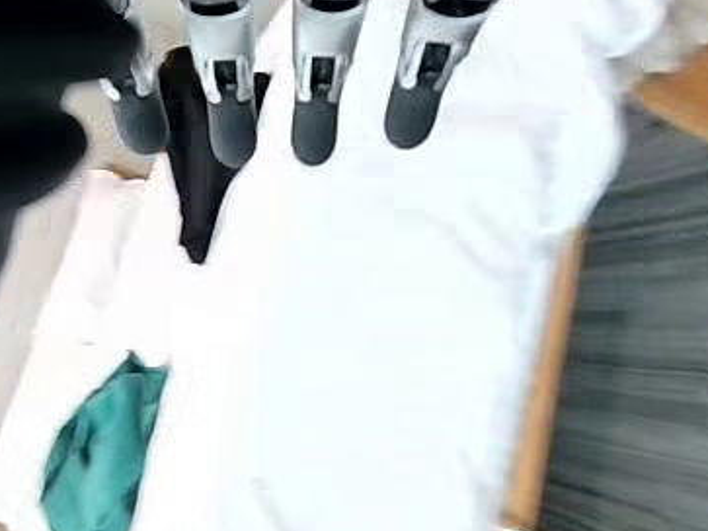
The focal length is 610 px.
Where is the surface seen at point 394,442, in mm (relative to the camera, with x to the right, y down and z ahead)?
(33, 153, 559)

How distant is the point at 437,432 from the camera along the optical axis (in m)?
0.570

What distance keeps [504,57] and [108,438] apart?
22.33 inches

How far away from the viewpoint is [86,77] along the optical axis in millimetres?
66

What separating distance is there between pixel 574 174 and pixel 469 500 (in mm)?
314

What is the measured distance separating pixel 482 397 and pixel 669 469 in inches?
14.19

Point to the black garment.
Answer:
(196, 180)

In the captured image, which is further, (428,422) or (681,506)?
(681,506)

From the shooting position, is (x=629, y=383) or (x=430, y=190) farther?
(x=629, y=383)

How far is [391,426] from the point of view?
56.0 centimetres

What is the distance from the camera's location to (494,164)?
0.596 metres

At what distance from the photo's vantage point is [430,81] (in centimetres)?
15.0

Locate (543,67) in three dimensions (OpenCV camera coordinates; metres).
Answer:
(0.171, -0.185, 0.608)

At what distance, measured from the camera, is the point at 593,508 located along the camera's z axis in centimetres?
87.6

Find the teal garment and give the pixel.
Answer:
(98, 469)

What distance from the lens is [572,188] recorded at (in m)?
0.631

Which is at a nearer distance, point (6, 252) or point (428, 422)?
point (6, 252)

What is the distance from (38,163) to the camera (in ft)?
0.216
